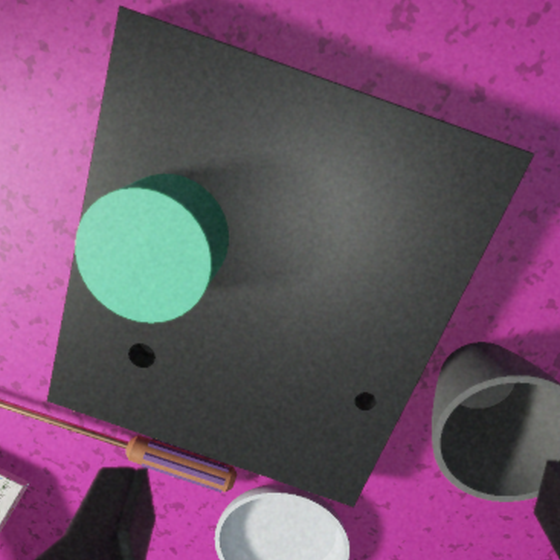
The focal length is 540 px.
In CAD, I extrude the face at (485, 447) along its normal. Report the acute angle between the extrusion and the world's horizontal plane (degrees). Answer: 13
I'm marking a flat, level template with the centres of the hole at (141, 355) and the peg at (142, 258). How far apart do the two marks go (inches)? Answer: 2.2
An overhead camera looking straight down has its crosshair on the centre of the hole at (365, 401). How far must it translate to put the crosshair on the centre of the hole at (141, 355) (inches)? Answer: 3.9
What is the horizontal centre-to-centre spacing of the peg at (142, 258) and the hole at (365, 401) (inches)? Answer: 4.2
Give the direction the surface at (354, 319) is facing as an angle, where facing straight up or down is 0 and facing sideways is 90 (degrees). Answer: 0
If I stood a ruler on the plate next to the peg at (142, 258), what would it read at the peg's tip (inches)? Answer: 1.3
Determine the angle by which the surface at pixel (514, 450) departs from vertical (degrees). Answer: 12
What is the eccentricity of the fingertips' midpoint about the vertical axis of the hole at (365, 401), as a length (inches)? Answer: 1.5
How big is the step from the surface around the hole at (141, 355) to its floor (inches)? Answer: 0.6
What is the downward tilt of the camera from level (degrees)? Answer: 70
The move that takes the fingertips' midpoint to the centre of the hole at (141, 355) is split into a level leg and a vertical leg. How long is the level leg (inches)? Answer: 3.5
